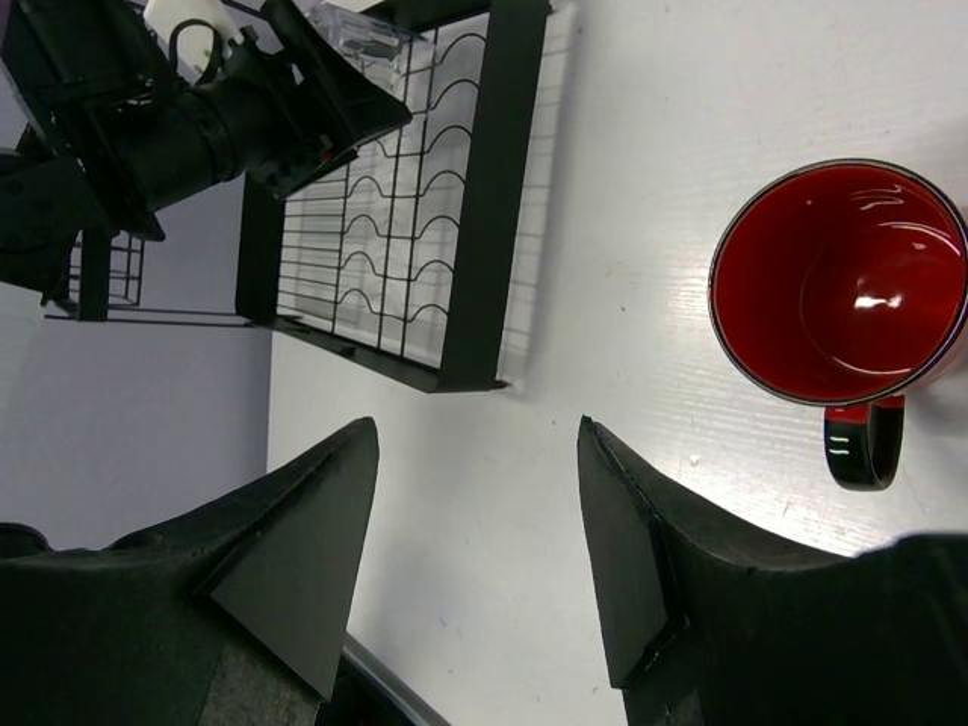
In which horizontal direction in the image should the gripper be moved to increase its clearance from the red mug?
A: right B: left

B

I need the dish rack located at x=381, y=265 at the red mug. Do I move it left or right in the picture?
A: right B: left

A

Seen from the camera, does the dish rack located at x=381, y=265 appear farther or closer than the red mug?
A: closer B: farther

B

